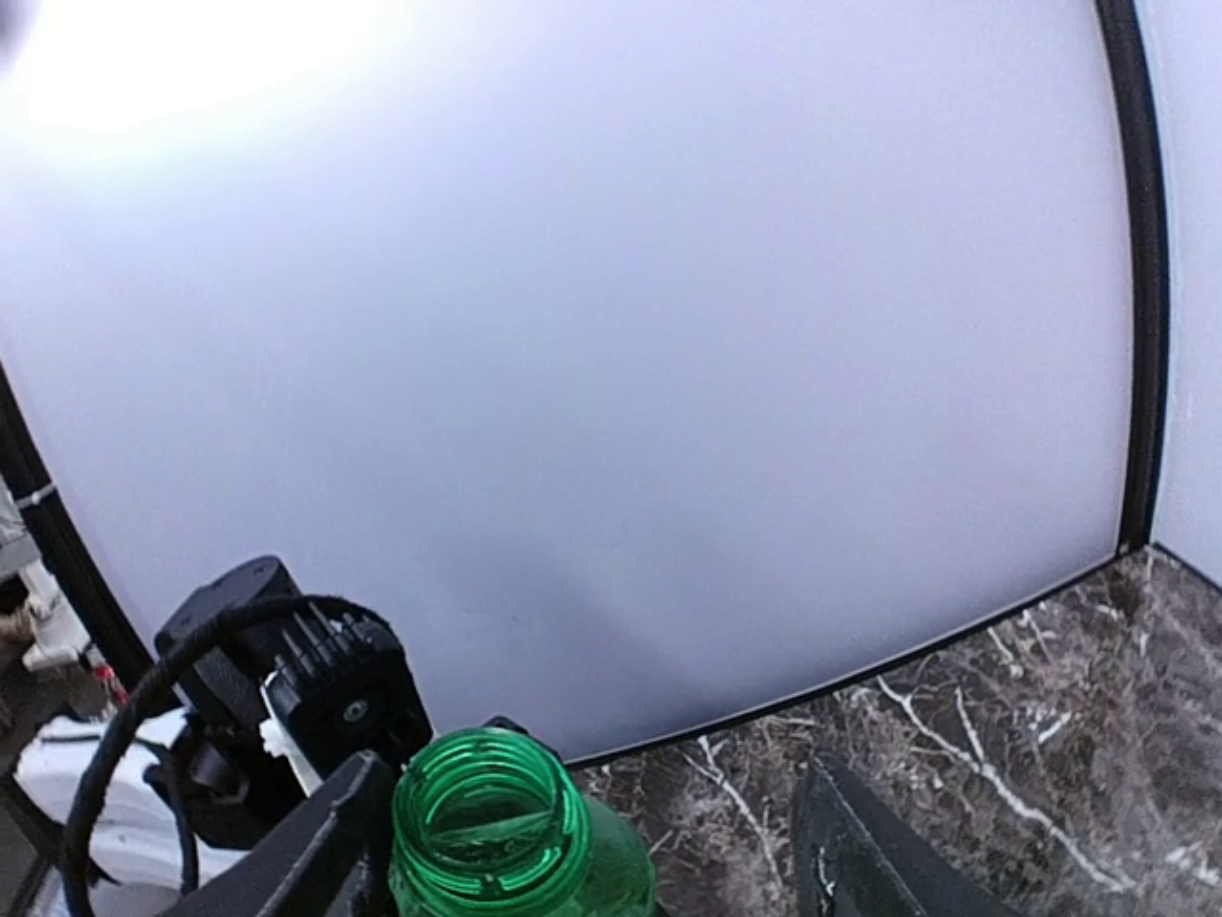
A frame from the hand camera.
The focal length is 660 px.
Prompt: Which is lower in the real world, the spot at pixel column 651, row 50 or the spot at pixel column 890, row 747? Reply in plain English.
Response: It's the spot at pixel column 890, row 747.

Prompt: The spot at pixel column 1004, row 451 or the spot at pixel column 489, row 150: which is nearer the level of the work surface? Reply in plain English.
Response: It's the spot at pixel column 1004, row 451.

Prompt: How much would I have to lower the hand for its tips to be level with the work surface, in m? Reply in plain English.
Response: The drop is 0.341 metres.

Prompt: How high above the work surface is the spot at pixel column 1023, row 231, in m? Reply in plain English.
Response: It's 0.331 metres up.

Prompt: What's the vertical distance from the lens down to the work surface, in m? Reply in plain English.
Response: The camera is at 0.423 metres.

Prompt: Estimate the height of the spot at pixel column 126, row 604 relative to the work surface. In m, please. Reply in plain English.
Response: It's 0.238 metres up.

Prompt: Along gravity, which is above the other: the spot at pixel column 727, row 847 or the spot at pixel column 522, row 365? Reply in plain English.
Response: It's the spot at pixel column 522, row 365.

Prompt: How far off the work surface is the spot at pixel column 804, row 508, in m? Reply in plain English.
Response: Its height is 0.155 metres.

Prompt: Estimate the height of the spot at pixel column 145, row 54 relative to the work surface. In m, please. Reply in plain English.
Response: Its height is 0.637 metres.

